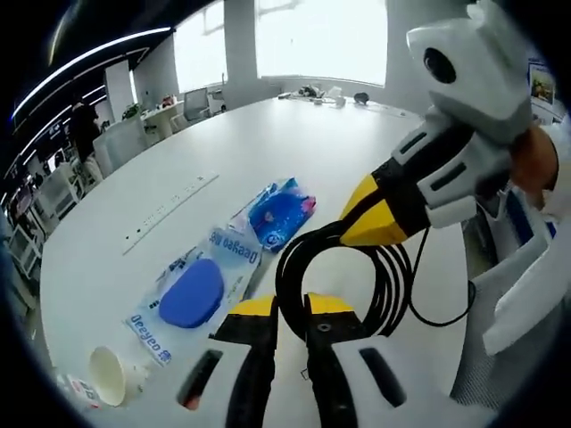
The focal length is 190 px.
| the white table @ (294, 147) distance to camera | 53.2 cm. |
| the blue packet @ (278, 210) depth from viewpoint | 31.4 cm. |
| distance camera to the surface at (194, 83) | 272.7 cm. |
